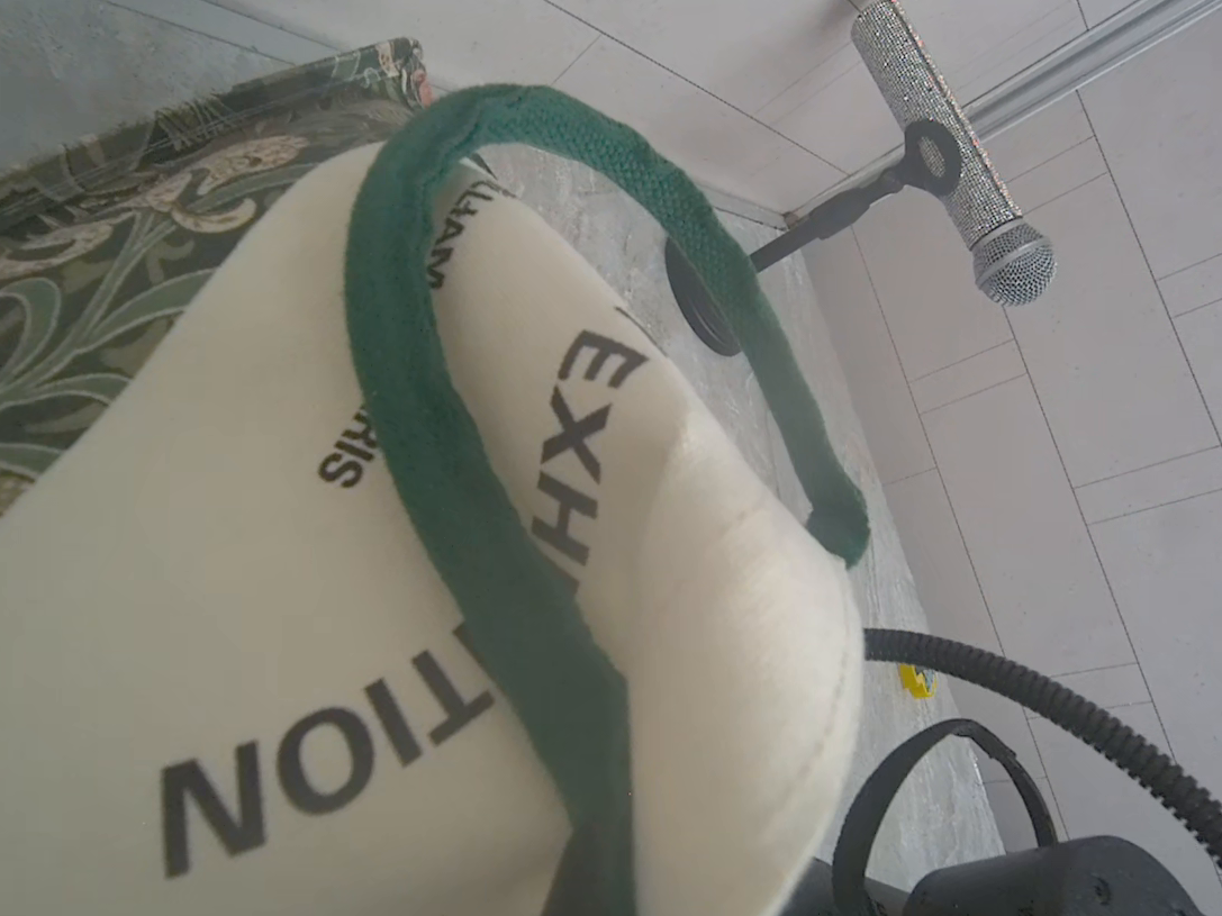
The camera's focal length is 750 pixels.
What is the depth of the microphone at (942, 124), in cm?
52.1
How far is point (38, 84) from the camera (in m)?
0.29
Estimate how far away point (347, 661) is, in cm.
11.1
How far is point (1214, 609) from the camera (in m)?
0.72
